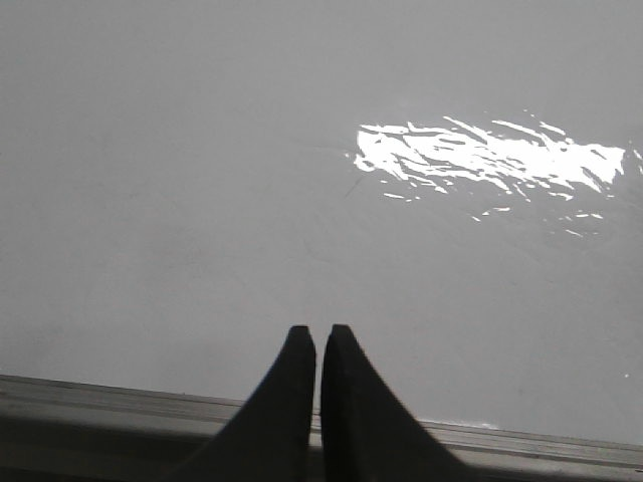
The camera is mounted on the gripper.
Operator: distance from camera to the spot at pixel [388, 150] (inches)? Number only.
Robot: 11.6
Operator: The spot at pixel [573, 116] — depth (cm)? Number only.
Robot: 30.5
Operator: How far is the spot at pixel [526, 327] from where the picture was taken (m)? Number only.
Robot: 0.258
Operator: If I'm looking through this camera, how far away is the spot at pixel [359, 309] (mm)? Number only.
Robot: 259
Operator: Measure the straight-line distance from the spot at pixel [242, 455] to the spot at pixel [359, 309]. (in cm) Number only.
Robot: 19.7
